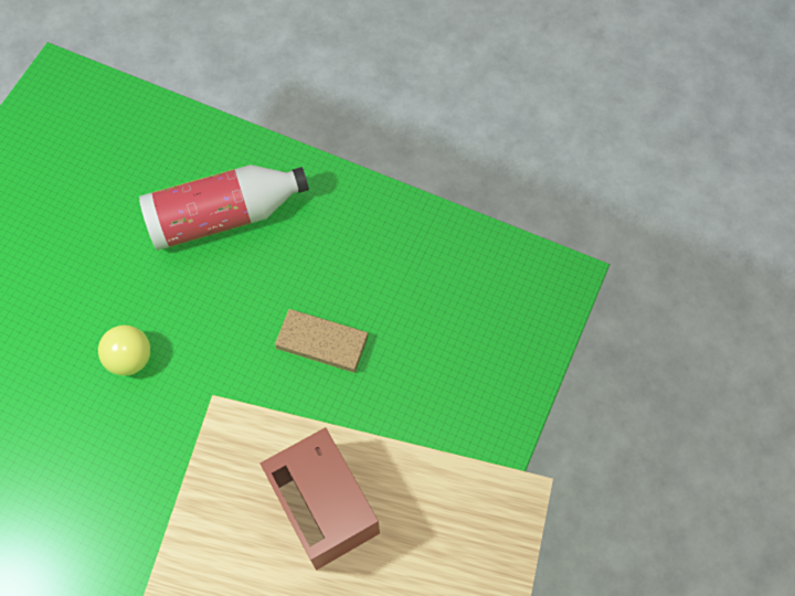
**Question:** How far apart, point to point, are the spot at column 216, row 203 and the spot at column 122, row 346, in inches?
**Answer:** 7.8

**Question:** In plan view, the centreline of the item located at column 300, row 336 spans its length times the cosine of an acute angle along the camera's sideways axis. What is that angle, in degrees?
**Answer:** 18

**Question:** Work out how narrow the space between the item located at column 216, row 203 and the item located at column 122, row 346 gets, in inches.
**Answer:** 4.0

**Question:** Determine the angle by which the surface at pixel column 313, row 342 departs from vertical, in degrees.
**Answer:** 90

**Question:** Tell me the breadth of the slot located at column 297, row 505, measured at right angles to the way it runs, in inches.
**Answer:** 0.7

